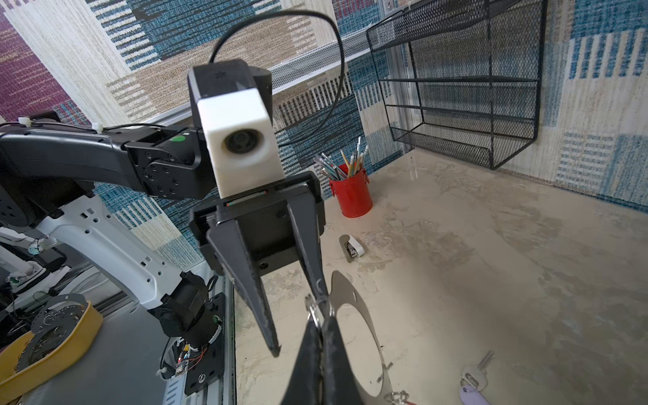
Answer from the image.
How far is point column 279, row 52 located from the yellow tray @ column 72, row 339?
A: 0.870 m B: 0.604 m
A
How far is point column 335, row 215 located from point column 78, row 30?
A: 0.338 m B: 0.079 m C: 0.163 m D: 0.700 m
D
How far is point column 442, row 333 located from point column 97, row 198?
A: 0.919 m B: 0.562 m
B
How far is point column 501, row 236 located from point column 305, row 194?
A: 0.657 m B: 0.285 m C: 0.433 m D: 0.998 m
C
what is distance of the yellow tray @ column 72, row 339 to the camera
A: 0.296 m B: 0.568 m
B
